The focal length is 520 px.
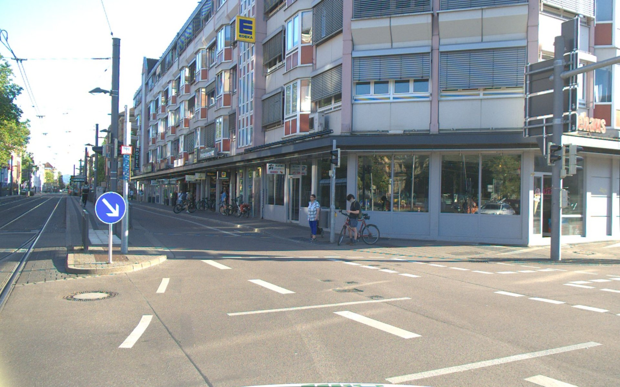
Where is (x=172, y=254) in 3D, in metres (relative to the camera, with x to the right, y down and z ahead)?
(-3.42, 1.48, 12.51)

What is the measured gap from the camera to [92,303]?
705 centimetres

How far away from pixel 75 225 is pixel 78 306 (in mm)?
15504

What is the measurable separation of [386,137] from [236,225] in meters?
9.84

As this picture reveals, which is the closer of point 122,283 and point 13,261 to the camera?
point 122,283

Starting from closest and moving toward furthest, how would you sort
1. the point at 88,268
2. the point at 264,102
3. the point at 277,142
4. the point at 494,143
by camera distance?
the point at 88,268, the point at 494,143, the point at 277,142, the point at 264,102

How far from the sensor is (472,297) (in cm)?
820

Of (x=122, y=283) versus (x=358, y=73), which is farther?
(x=358, y=73)

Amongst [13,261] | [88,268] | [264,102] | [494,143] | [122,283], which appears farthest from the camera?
[264,102]

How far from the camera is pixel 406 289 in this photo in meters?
8.82

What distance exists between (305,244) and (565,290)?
929 centimetres

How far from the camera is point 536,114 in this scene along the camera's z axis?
16.3 meters

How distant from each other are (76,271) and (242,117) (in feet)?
74.7

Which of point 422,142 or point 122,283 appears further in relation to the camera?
point 422,142

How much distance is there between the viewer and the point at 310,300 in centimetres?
763

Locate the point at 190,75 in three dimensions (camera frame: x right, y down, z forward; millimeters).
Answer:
(-11482, -10085, 47925)

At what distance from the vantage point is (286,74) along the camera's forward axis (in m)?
25.4

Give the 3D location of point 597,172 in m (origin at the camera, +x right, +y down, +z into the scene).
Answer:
(11.11, -0.68, 20.53)

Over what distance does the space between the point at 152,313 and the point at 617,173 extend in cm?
2057

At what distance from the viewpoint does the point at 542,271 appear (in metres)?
11.8

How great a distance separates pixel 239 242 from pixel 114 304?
9637mm

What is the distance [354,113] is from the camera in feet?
65.5

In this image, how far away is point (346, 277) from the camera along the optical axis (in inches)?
390
